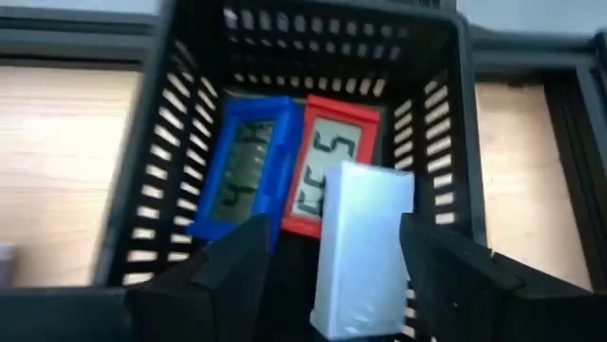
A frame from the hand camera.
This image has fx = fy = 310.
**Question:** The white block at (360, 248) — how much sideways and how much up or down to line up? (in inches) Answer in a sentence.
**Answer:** For a straight-on approach to the white block at (360, 248), shift the end effector 0.4 inches right and 0.4 inches down.

